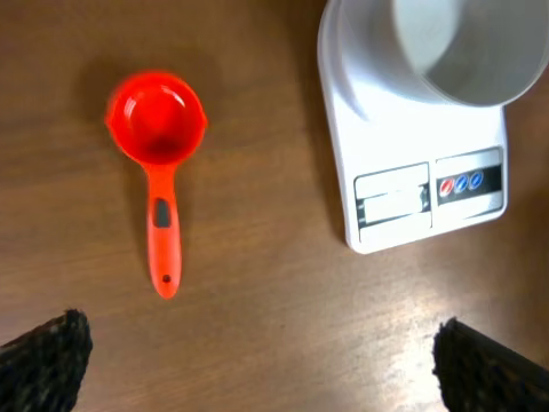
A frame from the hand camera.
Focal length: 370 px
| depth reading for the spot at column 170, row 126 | 25.3cm |
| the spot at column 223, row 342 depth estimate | 28.0cm |
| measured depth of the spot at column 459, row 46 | 27.6cm |
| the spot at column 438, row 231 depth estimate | 31.0cm |
